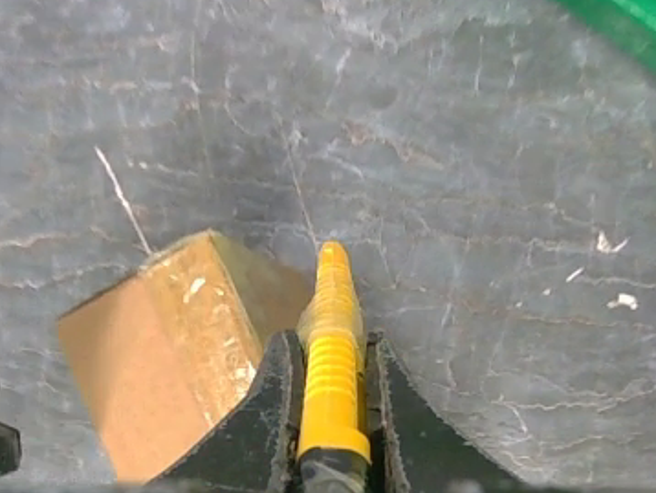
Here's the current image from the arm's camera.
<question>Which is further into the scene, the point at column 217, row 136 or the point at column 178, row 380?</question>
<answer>The point at column 217, row 136.</answer>
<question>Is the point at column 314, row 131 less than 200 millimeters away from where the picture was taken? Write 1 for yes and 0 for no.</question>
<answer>0</answer>
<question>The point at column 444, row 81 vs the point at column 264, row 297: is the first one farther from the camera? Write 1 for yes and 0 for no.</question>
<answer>1</answer>
